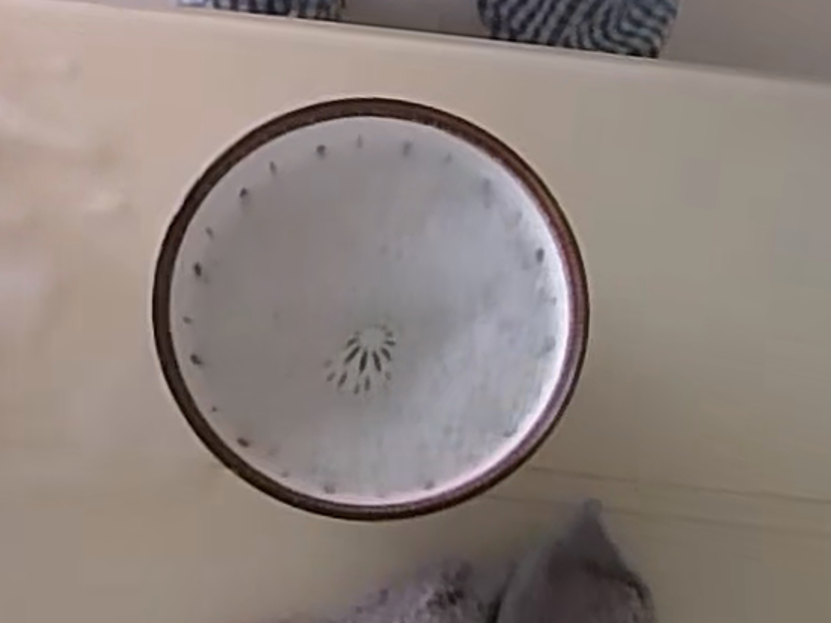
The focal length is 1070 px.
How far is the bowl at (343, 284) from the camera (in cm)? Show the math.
Endpoints: (151, 308), (590, 308)
Physical span ≈ 14.5 cm
Span in pixels = 590 − 151 = 439 px
Distance = focal length × physical span ÷ span in pixels = 1070 × 14.5 ÷ 439 = 35.3 cm
